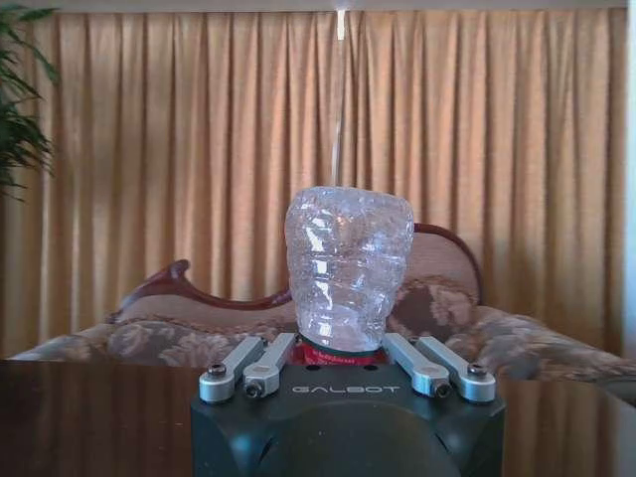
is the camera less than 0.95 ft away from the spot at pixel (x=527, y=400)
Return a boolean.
false

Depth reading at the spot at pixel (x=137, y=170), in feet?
7.7 ft

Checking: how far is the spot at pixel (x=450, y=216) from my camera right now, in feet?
7.6 ft

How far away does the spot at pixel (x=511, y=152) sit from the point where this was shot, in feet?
7.4 ft

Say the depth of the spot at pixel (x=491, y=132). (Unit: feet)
7.5 ft

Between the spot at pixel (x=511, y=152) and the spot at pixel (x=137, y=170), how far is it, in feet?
7.3 ft

